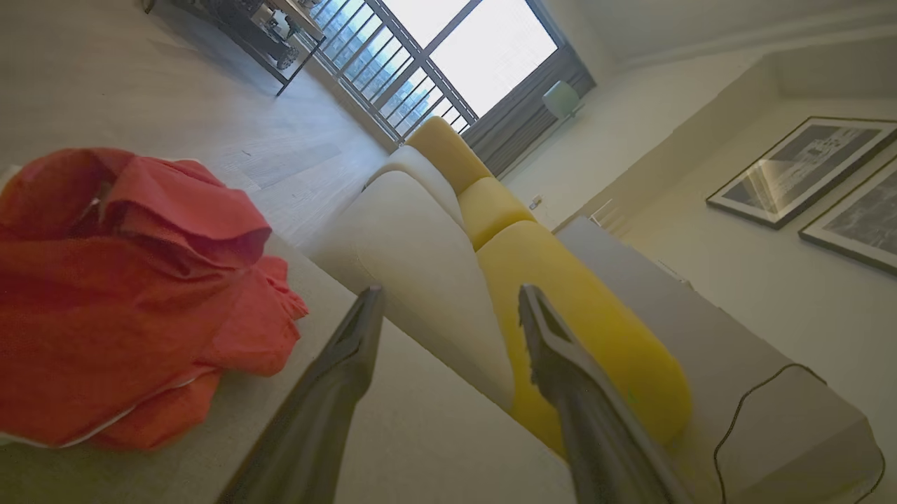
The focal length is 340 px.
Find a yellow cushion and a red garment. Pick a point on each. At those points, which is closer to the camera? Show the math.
Yellow cushion: at (524, 257), depth ≈ 140.7 cm
Red garment: at (148, 302), depth ≈ 16.0 cm
Depths: 16.0 < 140.7
Answer: red garment
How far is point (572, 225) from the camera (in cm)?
197.9
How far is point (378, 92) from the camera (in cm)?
362.0
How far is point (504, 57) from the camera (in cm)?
356.3
